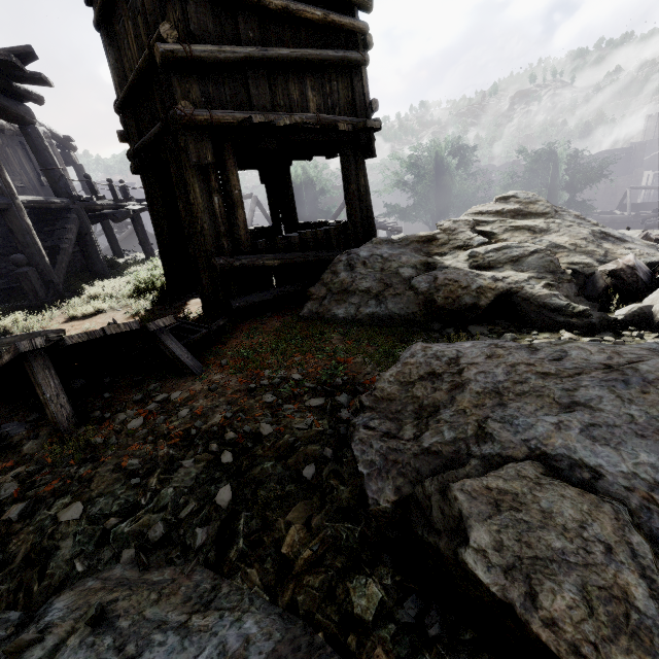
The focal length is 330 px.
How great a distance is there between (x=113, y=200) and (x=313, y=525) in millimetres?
13733

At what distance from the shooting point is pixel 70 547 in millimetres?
2076

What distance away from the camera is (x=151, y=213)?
23.4 ft

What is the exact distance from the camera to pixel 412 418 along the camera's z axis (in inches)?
72.7

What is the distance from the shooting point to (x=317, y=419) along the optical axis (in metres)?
2.75

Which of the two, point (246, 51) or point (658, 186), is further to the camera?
point (658, 186)

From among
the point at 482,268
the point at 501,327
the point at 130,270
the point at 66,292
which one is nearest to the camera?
the point at 501,327

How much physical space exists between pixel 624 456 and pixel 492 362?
735mm

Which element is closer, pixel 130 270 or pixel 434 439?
pixel 434 439

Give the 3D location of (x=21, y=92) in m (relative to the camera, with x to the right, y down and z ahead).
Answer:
(-7.58, -5.84, 8.10)

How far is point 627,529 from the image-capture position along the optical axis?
104 cm

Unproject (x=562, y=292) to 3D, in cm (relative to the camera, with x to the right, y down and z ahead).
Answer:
(286, -45, 404)

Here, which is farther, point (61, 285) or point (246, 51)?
point (61, 285)

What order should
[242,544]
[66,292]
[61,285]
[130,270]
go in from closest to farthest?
[242,544]
[61,285]
[66,292]
[130,270]

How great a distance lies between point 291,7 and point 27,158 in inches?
459

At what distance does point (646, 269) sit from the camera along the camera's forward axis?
158 inches

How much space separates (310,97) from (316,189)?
3912 cm

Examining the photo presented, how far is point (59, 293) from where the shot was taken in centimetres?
798

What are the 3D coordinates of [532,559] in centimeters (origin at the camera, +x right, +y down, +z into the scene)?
(65, 74, 105)

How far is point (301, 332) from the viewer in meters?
4.22

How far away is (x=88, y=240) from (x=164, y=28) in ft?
24.8

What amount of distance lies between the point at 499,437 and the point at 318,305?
3.82m

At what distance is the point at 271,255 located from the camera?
5559mm
